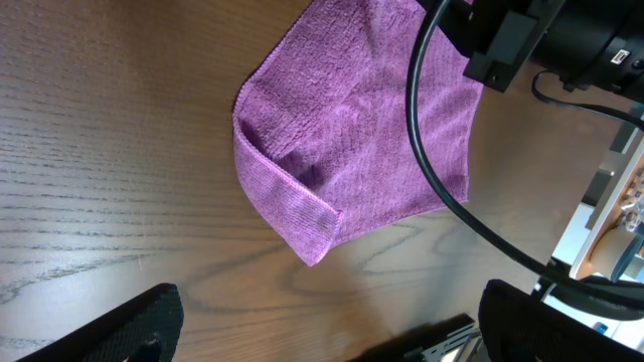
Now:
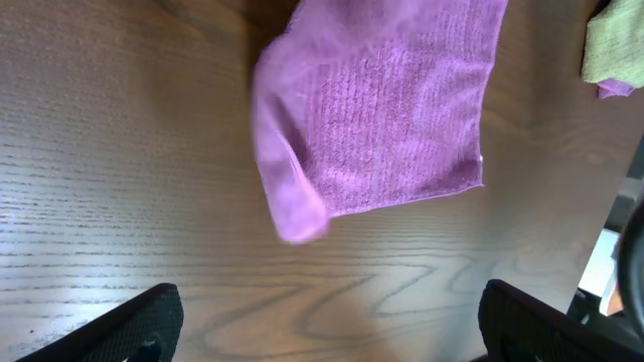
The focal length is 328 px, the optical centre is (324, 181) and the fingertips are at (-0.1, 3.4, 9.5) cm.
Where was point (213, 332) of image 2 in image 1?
[196, 285]
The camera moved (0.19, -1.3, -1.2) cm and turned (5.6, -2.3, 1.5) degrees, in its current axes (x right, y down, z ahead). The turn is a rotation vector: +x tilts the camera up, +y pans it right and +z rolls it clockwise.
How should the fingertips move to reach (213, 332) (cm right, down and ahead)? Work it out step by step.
Same point in image 1: (196, 285)
Lens distortion: small
Corrected for the turn = (196, 285) rotated by (-5.6, 2.3, -1.5) degrees = (210, 323)
Disparity in y = 323 - 332 = -9 px, too small to triangulate
Estimated depth ≈ 26.2 cm
Right of the camera = (x - centre x) × depth / focal length = (213 - 324) × 26.2 / 328 = -8.9 cm
Down from the camera = (y - centre y) × depth / focal length = (332 - 181) × 26.2 / 328 = 12.1 cm
Offset = (right, down, depth) - fingertips = (-8.9, 12.1, 26.2) - (-0.1, 3.4, 9.5) = (-8.8, 8.7, 16.7) cm
Would the fingertips close on that exact spot? no
